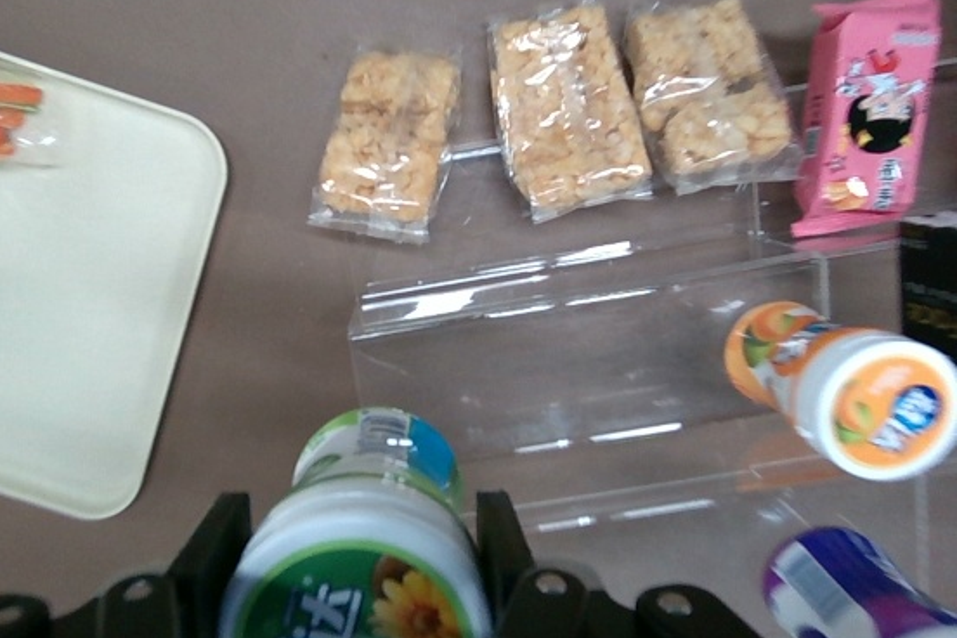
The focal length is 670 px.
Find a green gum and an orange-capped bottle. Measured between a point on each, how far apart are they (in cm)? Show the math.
Green gum: pixel (359, 574), depth ≈ 12.6 cm
Orange-capped bottle: pixel (841, 387), depth ≈ 24.5 cm
Gap across the image ≈ 17.0 cm
Depth gap = 24.5 − 12.6 = 11.9 cm
Total distance = √(gap across the image² + depth gap²) = √(17.0² + 11.9²) = 20.8 cm
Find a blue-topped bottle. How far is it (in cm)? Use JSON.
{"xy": [871, 612], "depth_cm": 22.7}
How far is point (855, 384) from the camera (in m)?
0.244
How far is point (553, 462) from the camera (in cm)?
42.7
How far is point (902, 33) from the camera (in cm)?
32.4
